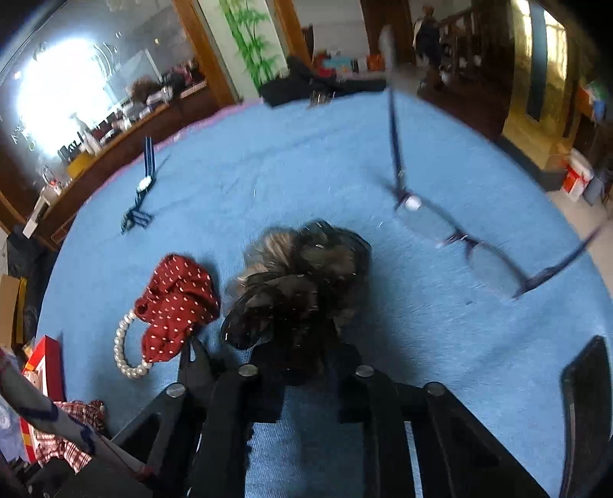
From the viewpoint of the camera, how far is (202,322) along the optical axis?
15.4 cm

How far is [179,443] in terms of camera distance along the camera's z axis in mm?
46

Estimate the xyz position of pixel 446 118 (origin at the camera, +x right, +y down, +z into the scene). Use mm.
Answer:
(224, -226, 261)

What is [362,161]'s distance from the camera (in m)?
0.234

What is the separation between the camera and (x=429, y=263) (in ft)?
0.507

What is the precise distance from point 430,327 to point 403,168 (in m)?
0.165

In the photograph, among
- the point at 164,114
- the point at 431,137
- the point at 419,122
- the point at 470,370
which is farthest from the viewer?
the point at 164,114

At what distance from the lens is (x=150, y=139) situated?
322 millimetres

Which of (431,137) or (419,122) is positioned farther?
(419,122)

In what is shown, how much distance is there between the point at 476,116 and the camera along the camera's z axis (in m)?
1.351

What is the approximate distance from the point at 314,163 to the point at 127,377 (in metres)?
0.299

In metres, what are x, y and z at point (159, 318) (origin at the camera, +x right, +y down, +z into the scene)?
(-0.103, 0.039, 0.145)

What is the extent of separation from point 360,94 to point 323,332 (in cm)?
45.4

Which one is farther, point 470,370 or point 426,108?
point 426,108

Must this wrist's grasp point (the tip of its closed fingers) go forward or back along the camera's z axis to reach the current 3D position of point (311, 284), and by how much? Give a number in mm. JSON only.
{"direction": "back", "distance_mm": 19}

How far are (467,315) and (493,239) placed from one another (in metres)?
0.076

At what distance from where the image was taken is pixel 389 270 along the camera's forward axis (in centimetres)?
16.0

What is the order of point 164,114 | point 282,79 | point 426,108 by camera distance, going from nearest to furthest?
1. point 426,108
2. point 282,79
3. point 164,114

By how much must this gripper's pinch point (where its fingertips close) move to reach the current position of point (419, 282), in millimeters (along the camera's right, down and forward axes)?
(80, -24, 20)

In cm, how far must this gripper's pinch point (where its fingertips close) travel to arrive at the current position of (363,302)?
4.7

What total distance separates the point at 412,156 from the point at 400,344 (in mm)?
203

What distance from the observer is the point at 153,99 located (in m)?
0.471

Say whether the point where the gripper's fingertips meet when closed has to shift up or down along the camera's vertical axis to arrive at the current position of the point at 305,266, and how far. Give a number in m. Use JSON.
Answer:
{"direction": "up", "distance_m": 0.036}

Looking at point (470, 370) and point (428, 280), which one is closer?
point (470, 370)

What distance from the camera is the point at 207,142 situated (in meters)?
0.372

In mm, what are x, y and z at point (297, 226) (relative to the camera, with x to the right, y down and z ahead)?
(-5, -33, 202)

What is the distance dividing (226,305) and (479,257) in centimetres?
20.1
